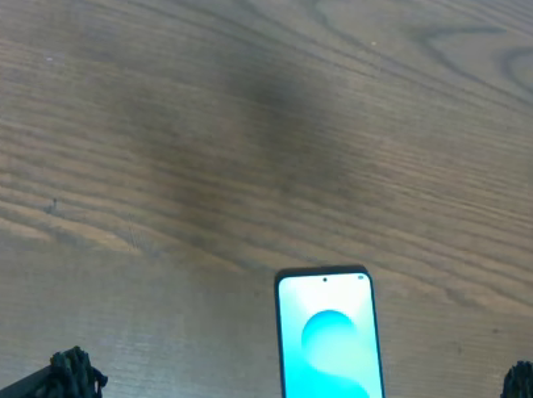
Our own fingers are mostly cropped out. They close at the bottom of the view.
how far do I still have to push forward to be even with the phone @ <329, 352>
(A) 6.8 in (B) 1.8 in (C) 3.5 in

(A)

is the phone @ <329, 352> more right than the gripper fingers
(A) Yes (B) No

(A)

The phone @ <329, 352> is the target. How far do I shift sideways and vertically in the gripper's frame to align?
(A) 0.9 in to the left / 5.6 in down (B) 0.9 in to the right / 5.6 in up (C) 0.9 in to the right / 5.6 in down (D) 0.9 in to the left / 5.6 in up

(C)

